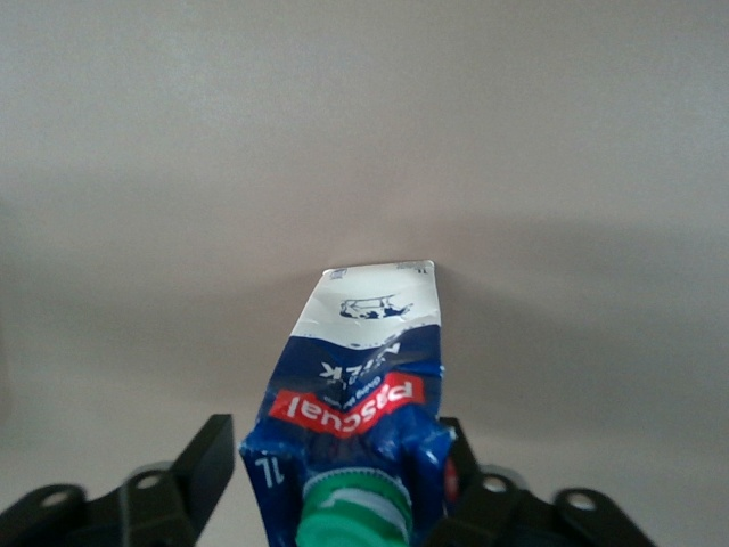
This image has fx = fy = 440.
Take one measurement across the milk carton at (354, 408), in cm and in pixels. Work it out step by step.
Real size ~ 5.6 cm
Opposite edges: (257, 416), (440, 401)
Apparent size = sqrt((440 - 257)**2 + (416 - 401)**2) = 184 px
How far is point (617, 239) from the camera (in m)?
0.272
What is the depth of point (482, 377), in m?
0.304
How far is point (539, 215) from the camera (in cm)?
27.3
